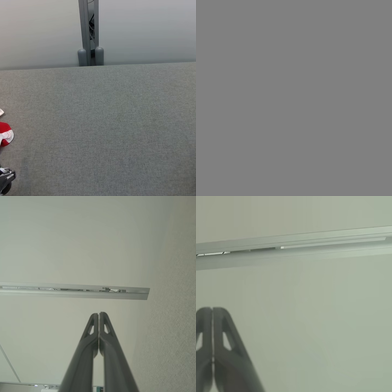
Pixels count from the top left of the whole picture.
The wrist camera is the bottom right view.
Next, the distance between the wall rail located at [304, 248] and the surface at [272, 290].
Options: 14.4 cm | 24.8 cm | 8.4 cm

14.4 cm

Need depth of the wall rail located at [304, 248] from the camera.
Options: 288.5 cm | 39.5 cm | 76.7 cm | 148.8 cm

76.7 cm

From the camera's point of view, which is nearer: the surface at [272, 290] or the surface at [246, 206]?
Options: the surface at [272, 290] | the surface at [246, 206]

the surface at [246, 206]

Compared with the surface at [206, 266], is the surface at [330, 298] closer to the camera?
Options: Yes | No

No

